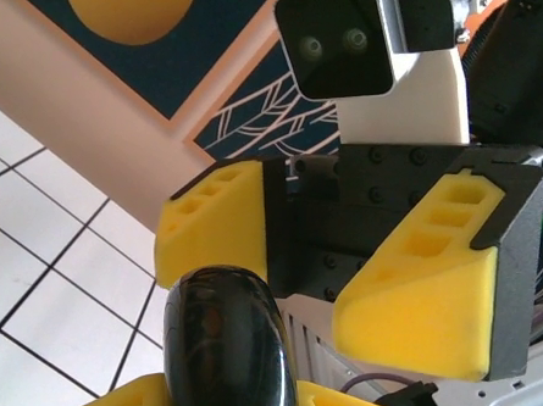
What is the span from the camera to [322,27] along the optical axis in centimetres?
17.0

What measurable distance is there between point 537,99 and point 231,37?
1.554ft

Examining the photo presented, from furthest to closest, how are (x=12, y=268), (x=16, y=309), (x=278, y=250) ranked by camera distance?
(x=12, y=268)
(x=16, y=309)
(x=278, y=250)

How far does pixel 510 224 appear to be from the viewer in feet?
0.388

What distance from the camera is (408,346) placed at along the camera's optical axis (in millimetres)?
114

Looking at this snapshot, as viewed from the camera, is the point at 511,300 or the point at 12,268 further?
the point at 12,268

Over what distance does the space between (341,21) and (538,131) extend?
10.7 centimetres

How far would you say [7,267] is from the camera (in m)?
0.386

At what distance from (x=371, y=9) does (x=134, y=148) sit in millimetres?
551

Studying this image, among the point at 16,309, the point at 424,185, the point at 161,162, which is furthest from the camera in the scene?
the point at 161,162

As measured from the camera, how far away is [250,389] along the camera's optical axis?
6.5 cm

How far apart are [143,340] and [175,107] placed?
0.330 meters

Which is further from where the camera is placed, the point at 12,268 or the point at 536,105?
the point at 12,268

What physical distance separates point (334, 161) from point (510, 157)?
74 millimetres

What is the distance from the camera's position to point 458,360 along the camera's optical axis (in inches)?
4.55

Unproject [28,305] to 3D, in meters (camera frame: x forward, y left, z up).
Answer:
(0.373, 0.199, -0.084)

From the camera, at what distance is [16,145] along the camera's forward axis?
1.761 ft

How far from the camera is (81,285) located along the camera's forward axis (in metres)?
0.440

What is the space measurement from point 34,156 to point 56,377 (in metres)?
0.301

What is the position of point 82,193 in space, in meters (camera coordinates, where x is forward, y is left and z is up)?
(0.566, 0.229, 0.012)

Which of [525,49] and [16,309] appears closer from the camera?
[525,49]

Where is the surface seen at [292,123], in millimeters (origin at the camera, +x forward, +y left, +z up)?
(662, -27, 106)

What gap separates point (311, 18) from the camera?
170mm
